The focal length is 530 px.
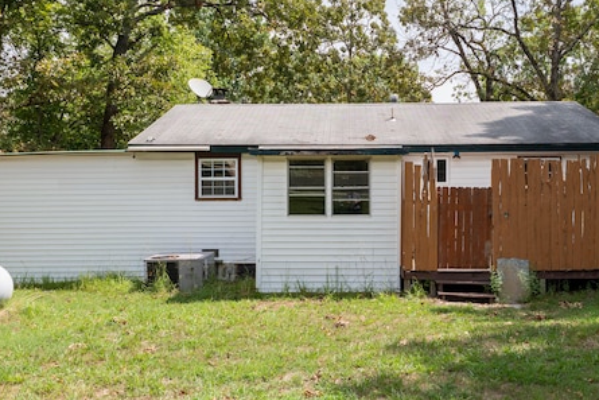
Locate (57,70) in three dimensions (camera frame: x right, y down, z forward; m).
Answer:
(-7.60, -4.09, 17.43)

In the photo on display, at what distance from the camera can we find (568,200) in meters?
8.49

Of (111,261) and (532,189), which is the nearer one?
(532,189)

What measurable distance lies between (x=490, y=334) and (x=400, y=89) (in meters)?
20.1

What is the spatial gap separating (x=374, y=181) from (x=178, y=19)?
1339cm

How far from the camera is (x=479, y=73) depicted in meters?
22.1

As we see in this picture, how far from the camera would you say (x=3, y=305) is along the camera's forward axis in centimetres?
787

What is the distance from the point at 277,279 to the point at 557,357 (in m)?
5.34

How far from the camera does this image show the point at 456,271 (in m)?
8.86

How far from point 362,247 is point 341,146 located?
184 centimetres

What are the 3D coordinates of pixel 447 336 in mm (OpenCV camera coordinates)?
(1751, 1602, 6178)

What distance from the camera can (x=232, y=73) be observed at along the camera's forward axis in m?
22.3

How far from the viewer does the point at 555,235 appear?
28.0 ft

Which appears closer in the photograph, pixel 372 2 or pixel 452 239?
pixel 452 239

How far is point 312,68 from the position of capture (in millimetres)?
22133

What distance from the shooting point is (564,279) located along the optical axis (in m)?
8.81

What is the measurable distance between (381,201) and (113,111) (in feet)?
41.3

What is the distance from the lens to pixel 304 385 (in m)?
4.69

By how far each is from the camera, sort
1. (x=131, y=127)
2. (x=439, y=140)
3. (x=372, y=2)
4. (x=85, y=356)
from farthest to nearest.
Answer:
(x=372, y=2) → (x=131, y=127) → (x=439, y=140) → (x=85, y=356)

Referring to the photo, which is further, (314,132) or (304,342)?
(314,132)

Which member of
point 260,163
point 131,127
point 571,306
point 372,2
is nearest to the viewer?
point 571,306

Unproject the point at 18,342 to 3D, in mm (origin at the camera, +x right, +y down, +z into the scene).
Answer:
(-3149, 1603, 6306)

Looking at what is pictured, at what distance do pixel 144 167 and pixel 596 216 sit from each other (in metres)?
8.85
